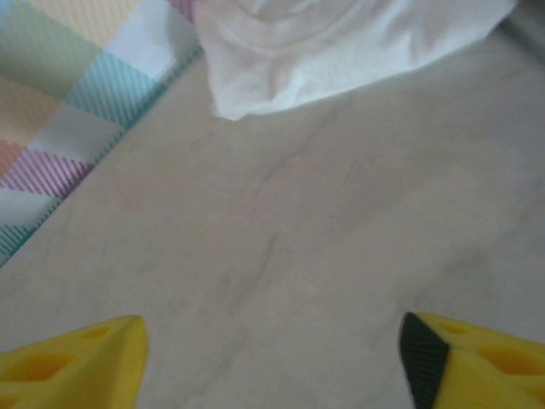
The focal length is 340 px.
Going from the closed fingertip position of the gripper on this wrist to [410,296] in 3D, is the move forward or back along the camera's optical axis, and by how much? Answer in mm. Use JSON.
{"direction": "forward", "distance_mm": 161}

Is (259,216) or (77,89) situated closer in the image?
(259,216)

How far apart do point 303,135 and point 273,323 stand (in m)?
0.18

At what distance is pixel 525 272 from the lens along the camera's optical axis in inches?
8.73

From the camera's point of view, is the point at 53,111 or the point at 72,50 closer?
the point at 72,50

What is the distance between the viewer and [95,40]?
1.205ft

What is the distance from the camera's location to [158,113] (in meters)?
0.43

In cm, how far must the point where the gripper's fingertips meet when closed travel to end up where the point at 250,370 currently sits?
25.0

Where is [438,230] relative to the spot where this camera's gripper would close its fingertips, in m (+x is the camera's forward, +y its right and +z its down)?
(0.159, 0.127, -0.016)

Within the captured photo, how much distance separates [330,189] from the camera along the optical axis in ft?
0.98

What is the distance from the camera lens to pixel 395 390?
24.9 cm

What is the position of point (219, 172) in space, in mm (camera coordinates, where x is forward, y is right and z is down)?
(368, -54, -36)

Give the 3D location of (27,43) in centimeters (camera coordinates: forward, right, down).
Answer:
(34.1, -24.8, -16.6)

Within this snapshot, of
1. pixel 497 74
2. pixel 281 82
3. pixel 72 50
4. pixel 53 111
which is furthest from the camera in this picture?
pixel 53 111

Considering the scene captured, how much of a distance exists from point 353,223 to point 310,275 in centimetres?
6.0

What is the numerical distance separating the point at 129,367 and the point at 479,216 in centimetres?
24.6

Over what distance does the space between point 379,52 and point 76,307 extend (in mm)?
486

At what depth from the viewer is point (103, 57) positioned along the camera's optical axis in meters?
0.39

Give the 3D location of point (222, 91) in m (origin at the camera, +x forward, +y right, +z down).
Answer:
(0.339, -0.047, -0.116)

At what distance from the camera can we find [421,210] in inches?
10.23

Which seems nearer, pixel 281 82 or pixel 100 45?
pixel 281 82

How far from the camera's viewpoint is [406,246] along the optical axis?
0.857 feet

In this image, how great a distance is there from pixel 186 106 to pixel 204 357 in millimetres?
288

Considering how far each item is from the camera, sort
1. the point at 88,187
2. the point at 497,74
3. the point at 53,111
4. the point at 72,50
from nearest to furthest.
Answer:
the point at 497,74 → the point at 72,50 → the point at 53,111 → the point at 88,187

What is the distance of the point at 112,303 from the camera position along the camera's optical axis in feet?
1.39

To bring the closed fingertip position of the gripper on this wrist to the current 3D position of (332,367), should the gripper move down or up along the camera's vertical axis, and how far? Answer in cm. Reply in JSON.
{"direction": "down", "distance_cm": 9.9}

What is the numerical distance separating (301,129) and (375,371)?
219 millimetres
